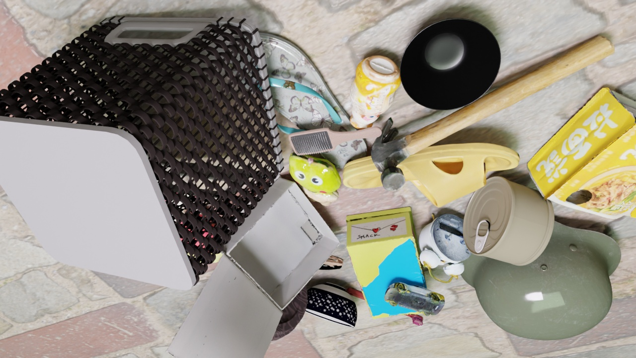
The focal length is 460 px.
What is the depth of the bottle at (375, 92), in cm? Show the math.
Opposite edges: (382, 55), (365, 128)
Physical span parallel to the image plane ≈ 10.4 cm
Span in pixels = √((382 - 365)² + (128 - 55)²) = 75 px
Depth = focal length × physical span / span in pixels = 460 × 10.4 / 75 = 63.8 cm
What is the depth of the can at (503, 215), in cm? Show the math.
Opposite edges: (466, 208), (550, 238)
Physical span parallel to the image plane ≈ 14.0 cm
Span in pixels = √((550 - 466)² + (238 - 208)²) = 89 px
Depth = focal length × physical span / span in pixels = 460 × 14.0 / 89 = 72.4 cm
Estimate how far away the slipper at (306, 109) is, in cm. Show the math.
Opposite edges: (260, 33), (346, 163)
Physical span parallel to the image plane ≈ 22.7 cm
Span in pixels = √((346 - 260)² + (163 - 33)²) = 156 px
Depth = focal length × physical span / span in pixels = 460 × 22.7 / 156 = 66.9 cm
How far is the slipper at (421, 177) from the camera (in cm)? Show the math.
Opposite edges: (345, 186), (519, 158)
Physical span parallel to the image plane ≈ 26.6 cm
Span in pixels = √((519 - 345)² + (186 - 158)²) = 176 px
Depth = focal length × physical span / span in pixels = 460 × 26.6 / 176 = 69.5 cm
